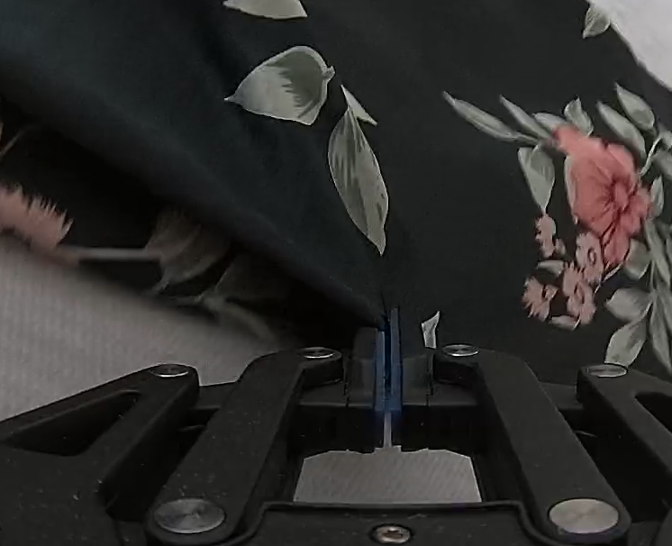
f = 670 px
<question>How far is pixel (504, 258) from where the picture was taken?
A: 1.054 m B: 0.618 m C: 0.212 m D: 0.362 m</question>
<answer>C</answer>
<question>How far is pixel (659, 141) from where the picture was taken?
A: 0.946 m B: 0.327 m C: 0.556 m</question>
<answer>B</answer>
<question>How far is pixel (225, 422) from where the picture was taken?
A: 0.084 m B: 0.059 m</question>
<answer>A</answer>
